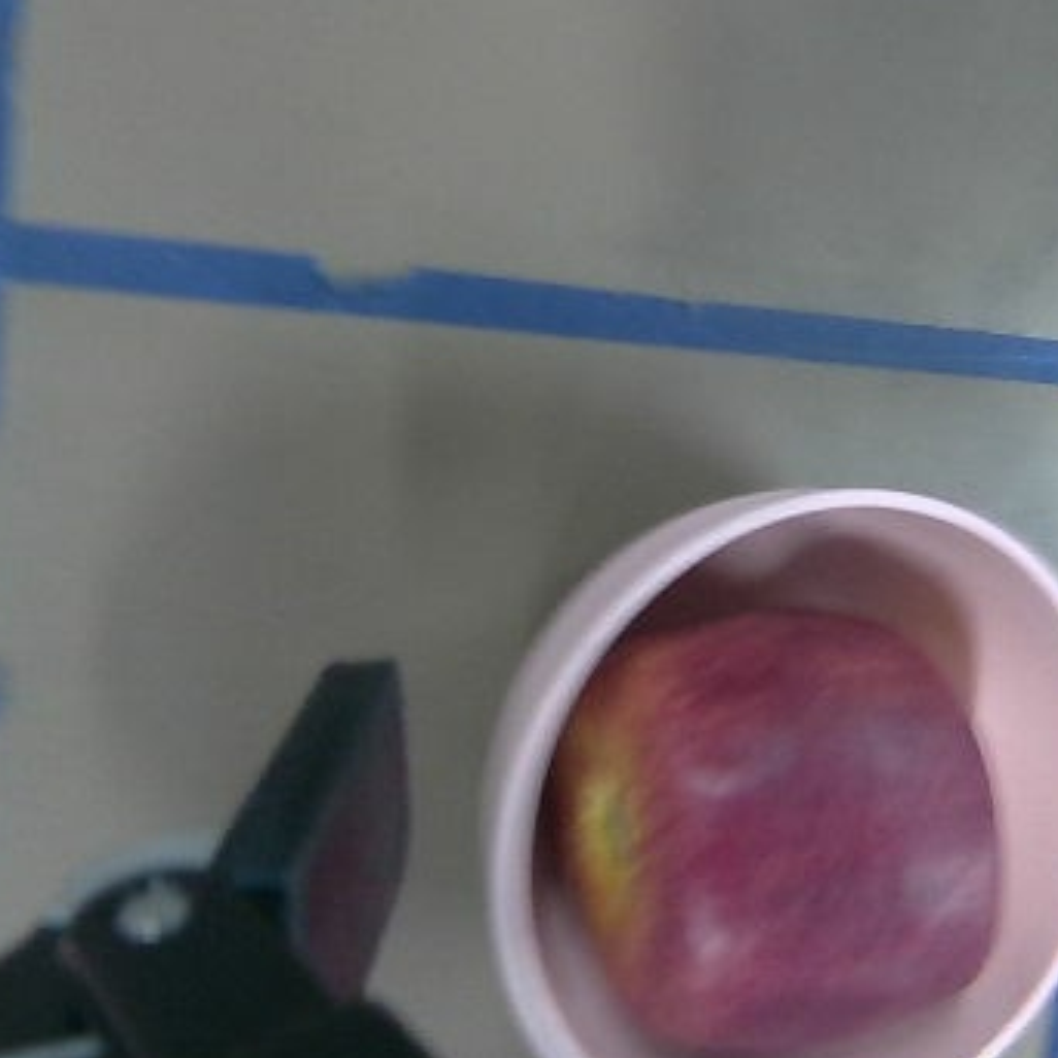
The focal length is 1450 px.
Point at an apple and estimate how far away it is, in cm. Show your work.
Position in the image: (771, 805)
Opposite edges: (728, 617), (822, 1043)
Apparent size = sqrt((822 - 728)^2 + (1043 - 617)^2) = 436 px
Physical size ≈ 7.1 cm
Depth = focal length * physical size / apparent size = 1450 * 7.1 / 436 = 23.6 cm
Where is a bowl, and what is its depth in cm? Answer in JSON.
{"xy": [907, 561], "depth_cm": 27.8}
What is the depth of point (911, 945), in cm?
23.7
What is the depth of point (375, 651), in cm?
27.0
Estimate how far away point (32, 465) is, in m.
0.242
